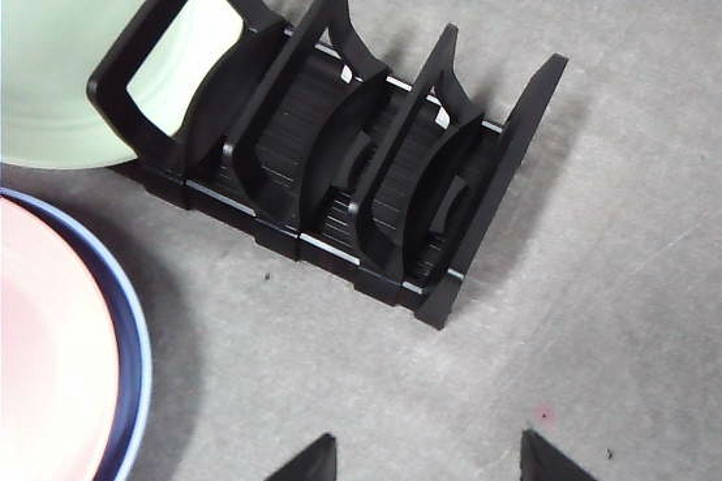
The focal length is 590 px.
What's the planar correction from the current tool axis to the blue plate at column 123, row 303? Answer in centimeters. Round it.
The alignment correction needed for the blue plate at column 123, row 303 in gripper coordinates is 14 cm to the left and 2 cm down.
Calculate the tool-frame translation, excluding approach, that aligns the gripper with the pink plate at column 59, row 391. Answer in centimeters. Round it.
Move the gripper 17 cm to the left and 6 cm down.
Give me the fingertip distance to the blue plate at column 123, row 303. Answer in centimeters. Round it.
It's 21 cm.
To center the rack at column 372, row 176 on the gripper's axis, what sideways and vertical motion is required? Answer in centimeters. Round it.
To line the gripper up with the rack at column 372, row 176 in its own frame, it should move 2 cm to the left and 4 cm up.
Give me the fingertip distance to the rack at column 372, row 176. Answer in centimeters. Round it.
It's 15 cm.
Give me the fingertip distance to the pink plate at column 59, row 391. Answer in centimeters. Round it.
It's 23 cm.
